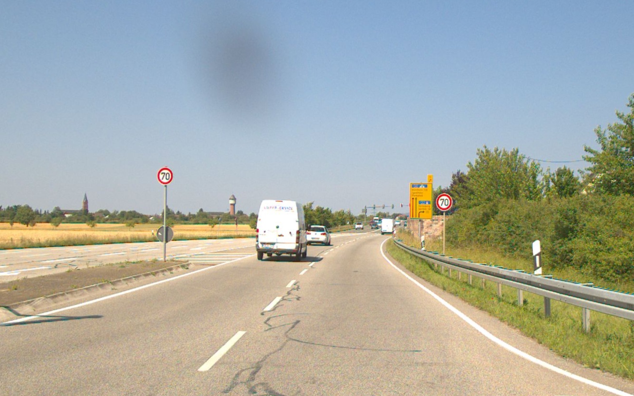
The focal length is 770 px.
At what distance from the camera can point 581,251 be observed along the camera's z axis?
1004 inches

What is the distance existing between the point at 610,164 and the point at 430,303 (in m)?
16.0

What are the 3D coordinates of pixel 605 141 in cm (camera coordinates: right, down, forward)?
(1143, -215, 2998)

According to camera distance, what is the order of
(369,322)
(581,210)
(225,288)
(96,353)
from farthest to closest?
(581,210)
(225,288)
(369,322)
(96,353)

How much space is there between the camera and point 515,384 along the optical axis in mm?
7641

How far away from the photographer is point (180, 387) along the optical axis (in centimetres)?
745

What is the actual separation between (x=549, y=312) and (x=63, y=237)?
49951mm

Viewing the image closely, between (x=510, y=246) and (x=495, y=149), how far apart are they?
23948 mm

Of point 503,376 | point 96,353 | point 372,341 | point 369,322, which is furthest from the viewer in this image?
point 369,322

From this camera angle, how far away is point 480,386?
7.58 m

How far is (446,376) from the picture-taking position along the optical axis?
8011 millimetres

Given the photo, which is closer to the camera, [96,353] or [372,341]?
[96,353]

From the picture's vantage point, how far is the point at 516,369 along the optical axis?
8.34 meters

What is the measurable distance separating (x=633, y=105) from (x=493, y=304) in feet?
56.3

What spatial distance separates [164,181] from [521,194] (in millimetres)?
18935

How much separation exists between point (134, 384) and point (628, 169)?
23926 millimetres

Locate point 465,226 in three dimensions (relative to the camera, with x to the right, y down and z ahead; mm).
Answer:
(9375, 1686, 48329)

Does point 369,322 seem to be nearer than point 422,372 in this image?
No

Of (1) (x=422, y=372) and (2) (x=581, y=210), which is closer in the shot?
(1) (x=422, y=372)

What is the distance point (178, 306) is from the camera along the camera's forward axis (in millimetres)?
14812

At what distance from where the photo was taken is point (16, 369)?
831cm

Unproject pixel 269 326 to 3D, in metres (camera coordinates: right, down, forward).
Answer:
(-0.72, 1.89, 11.98)

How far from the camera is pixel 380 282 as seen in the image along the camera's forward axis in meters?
22.4
